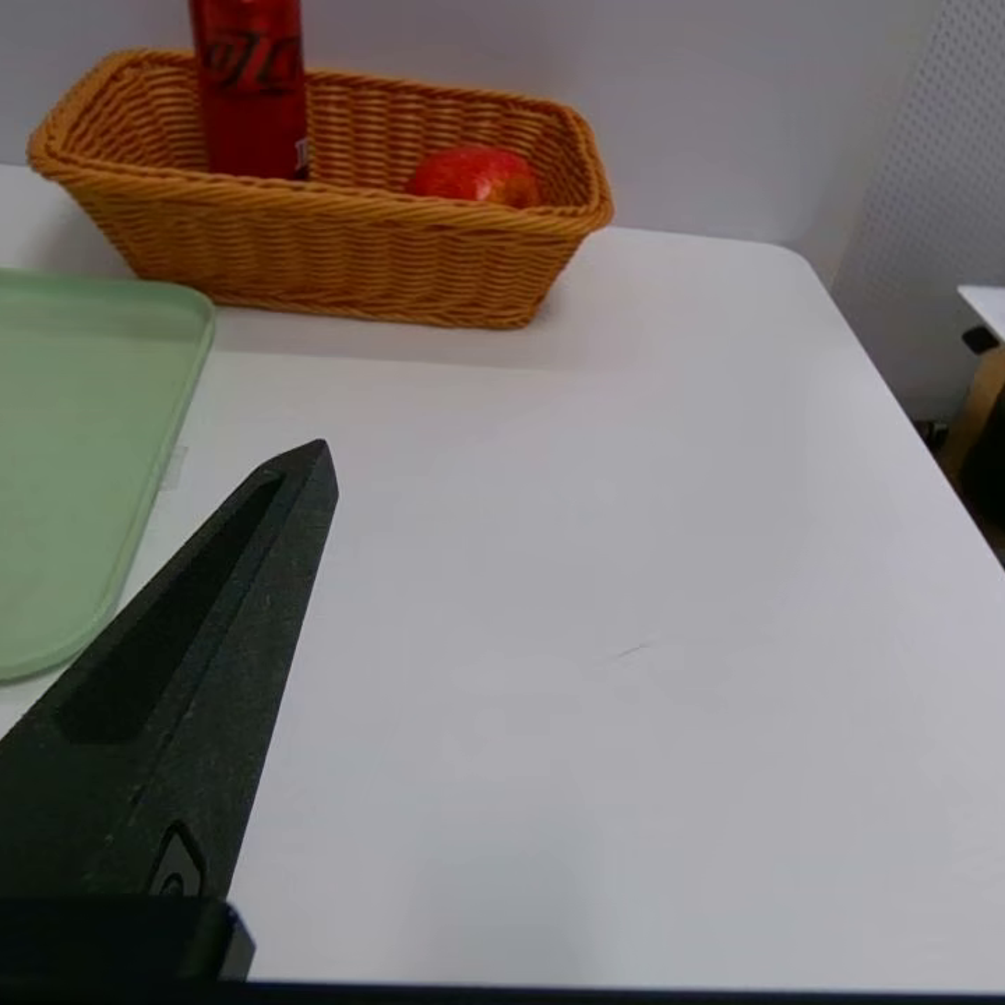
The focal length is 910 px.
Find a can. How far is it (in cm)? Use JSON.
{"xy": [256, 148], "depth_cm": 50.7}
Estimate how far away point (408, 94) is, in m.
0.58
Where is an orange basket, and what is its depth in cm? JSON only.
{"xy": [324, 246], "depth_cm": 47.7}
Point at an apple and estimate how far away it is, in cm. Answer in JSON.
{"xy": [466, 172], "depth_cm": 50.0}
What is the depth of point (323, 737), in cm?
32.0
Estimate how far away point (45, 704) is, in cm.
7.5
